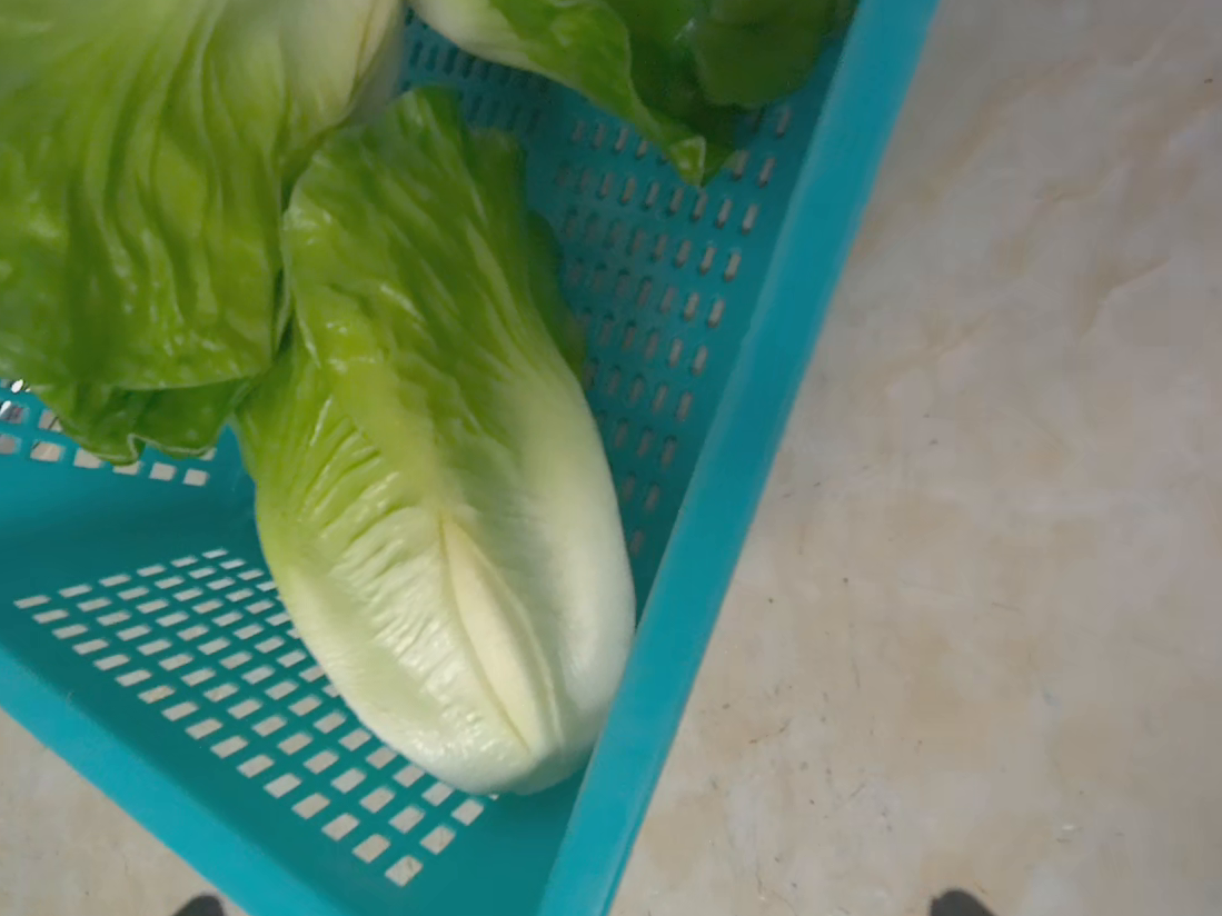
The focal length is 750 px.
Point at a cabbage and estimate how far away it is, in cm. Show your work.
Position in the image: (439, 519)
Edge pixels: (257, 491), (591, 413)
Apparent span = √((591 - 257)² + (491 - 413)²) = 343 px
Real span ≈ 9.1 cm
Depth = focal length · real span / apparent span = 750 · 9.1 / 343 = 19.9 cm
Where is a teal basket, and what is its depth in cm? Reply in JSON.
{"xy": [83, 575], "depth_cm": 24.6}
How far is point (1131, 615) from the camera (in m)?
0.195
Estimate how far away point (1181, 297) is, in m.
0.196
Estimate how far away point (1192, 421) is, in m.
0.193
